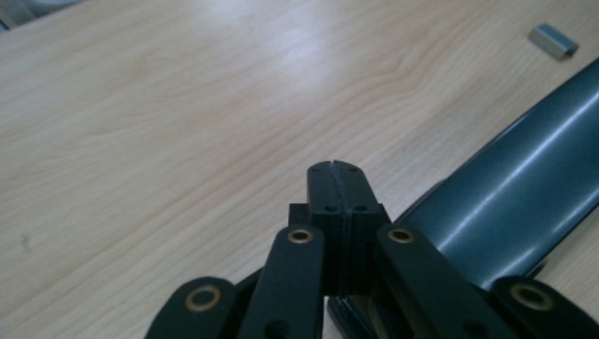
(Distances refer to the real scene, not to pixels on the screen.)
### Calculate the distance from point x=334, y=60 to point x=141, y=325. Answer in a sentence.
Taking depth into account, point x=334, y=60 and point x=141, y=325 are 23.6 centimeters apart.

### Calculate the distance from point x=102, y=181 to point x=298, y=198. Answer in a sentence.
Taking depth into account, point x=102, y=181 and point x=298, y=198 are 14.3 centimeters apart.

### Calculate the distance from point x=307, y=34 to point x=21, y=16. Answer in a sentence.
Taking depth into account, point x=307, y=34 and point x=21, y=16 are 149.3 centimeters apart.

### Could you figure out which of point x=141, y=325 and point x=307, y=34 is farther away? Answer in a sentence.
Between point x=141, y=325 and point x=307, y=34, the more distant from the lens is point x=307, y=34.

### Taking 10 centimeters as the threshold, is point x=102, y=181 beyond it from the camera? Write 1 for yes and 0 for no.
1

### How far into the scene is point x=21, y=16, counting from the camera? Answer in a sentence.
The photo places point x=21, y=16 at a depth of 119.3 centimeters.

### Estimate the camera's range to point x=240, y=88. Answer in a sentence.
From the lens, point x=240, y=88 is about 25.9 centimeters away.

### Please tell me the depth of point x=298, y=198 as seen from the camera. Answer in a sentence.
From the lens, point x=298, y=198 is about 19.6 centimeters away.

